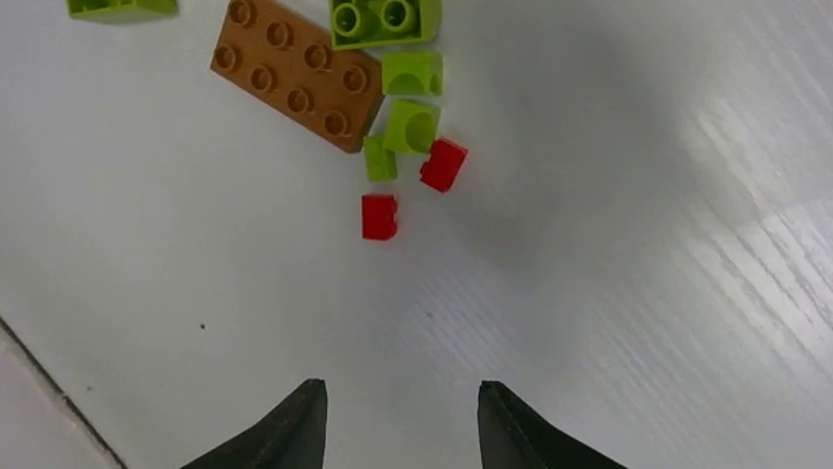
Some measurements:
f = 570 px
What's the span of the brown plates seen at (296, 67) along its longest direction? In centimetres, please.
6.4 cm
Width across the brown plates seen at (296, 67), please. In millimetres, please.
32 mm
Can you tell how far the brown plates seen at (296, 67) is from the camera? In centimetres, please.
19.5 cm
